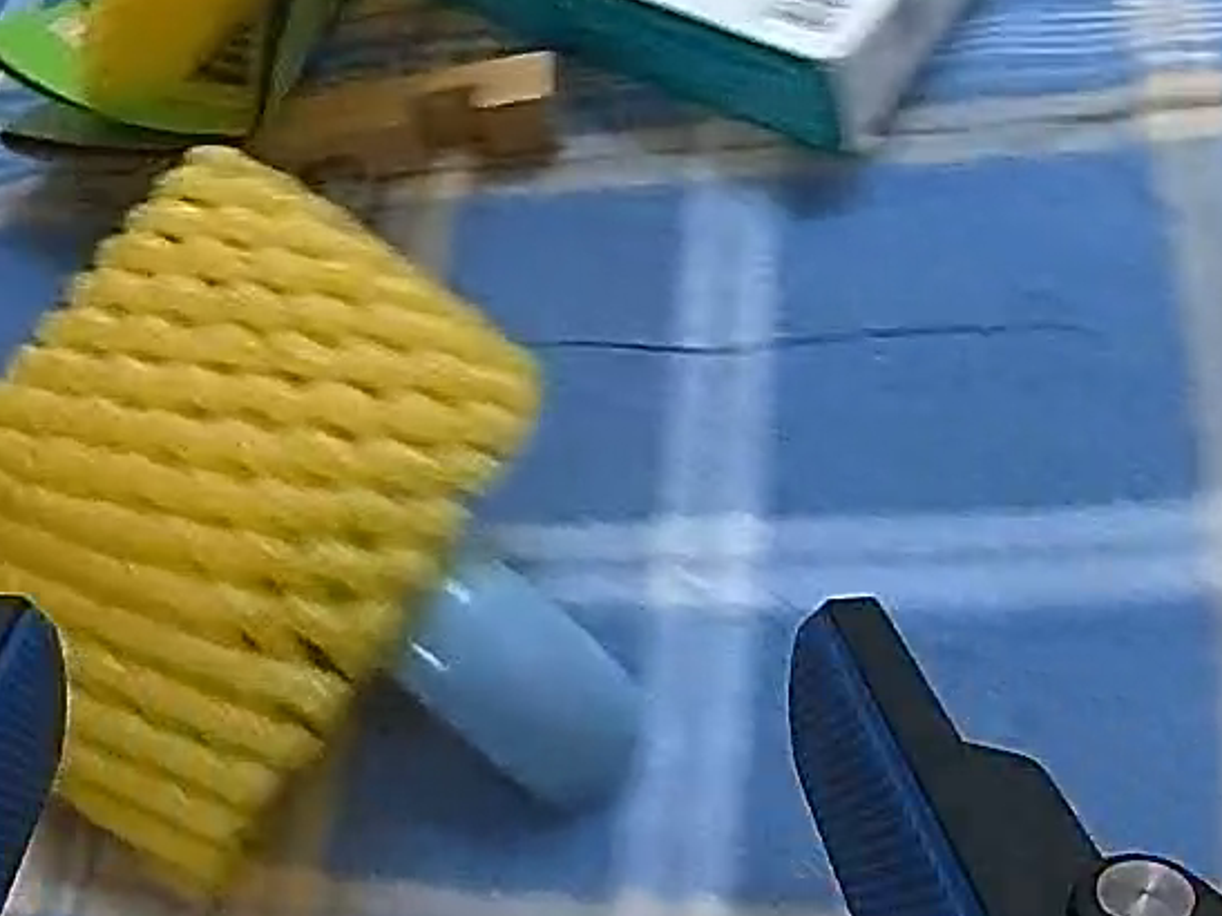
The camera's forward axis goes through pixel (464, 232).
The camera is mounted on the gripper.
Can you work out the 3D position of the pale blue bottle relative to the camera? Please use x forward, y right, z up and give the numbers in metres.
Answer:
(0.142, 0.009, -0.047)
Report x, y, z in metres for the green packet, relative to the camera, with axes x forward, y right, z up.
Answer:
(0.220, -0.064, 0.035)
